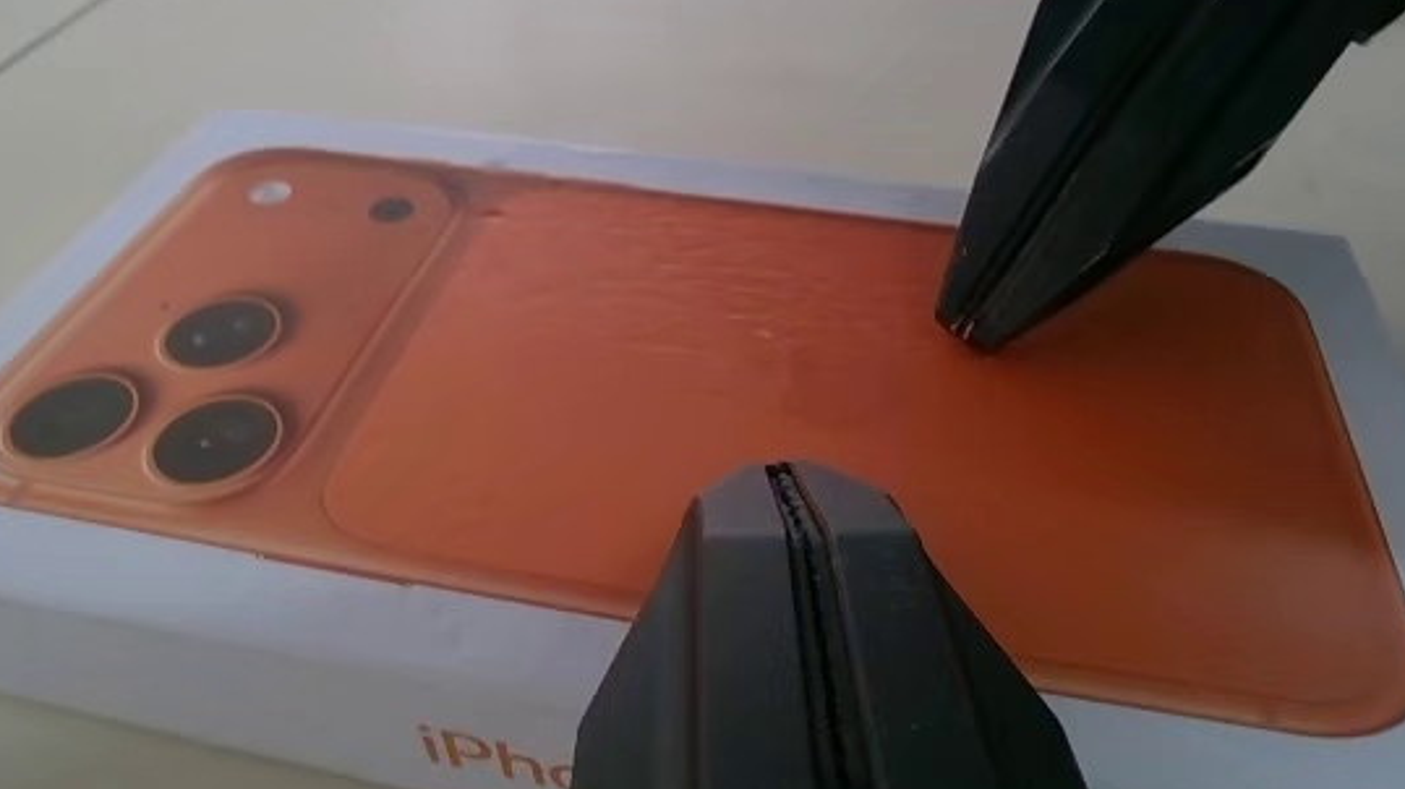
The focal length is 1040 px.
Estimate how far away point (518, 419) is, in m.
0.121
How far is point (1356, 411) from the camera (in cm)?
12.2
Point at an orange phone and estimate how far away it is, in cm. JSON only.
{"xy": [463, 377], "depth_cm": 12.6}
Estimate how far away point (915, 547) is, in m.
0.076
